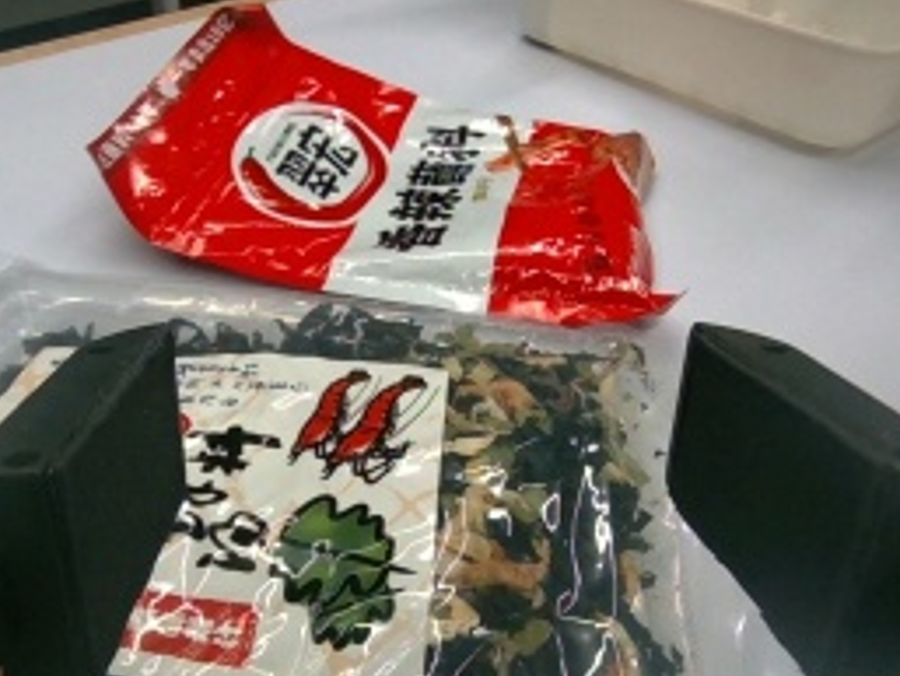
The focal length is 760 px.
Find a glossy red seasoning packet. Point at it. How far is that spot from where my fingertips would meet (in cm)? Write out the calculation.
Where the fingertips would meet: at (415, 377), depth ≈ 10.8 cm
Glossy red seasoning packet: at (337, 187), depth ≈ 31.5 cm
Forward = object depth - fingertip depth = 31.5 - 10.8 = 20.7 cm
Right of the fingertips ≈ -2.3 cm
Down from the fingertips ≈ -8.8 cm
Total distance = sqrt(forward^2 + right^2 + down^2) = sqrt(20.7^2 + (-2.3)^2 + (-8.8)^2) = 22.6 cm
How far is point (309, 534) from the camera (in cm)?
16.8
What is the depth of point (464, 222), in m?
0.286
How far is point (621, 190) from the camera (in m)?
0.289
